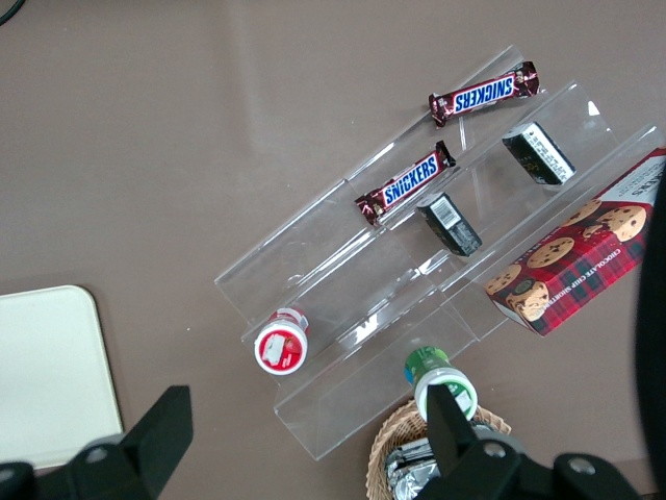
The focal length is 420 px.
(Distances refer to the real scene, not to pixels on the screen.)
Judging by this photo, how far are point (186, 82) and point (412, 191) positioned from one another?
33.2 centimetres

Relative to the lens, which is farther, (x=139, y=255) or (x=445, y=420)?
(x=139, y=255)

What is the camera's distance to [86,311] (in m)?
0.570

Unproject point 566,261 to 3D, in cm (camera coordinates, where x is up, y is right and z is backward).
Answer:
(-1.3, 19.7, -36.0)

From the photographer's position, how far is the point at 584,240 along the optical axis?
37.0 cm

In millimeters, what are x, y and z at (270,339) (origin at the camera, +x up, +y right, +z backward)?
(-95, -71, -424)

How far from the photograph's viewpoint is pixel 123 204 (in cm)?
56.2

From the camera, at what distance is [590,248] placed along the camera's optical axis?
355 mm

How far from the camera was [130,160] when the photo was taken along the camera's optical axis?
1.829 feet

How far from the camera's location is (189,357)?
58.3 centimetres

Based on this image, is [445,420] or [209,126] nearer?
[445,420]

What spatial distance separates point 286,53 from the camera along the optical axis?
550 mm

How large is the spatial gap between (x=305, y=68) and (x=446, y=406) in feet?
1.711

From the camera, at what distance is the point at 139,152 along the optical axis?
0.557 m

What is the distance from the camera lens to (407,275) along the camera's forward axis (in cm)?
57.9

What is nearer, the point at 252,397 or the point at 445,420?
the point at 445,420

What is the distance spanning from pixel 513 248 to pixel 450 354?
0.565ft

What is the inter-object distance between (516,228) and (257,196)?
1.125 ft

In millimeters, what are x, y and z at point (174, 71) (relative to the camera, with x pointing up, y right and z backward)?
(232, -218, -549)

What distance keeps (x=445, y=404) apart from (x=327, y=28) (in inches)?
21.35

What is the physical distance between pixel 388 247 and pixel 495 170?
0.594ft
